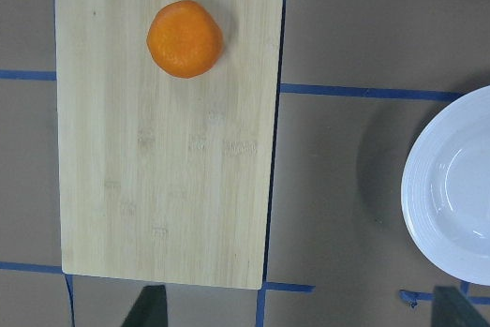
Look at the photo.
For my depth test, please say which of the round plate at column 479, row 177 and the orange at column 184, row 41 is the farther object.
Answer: Probably the round plate.
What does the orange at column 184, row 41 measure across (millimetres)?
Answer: That'd be about 67 millimetres.
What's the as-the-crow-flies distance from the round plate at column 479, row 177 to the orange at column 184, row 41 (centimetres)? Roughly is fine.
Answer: Roughly 35 centimetres.
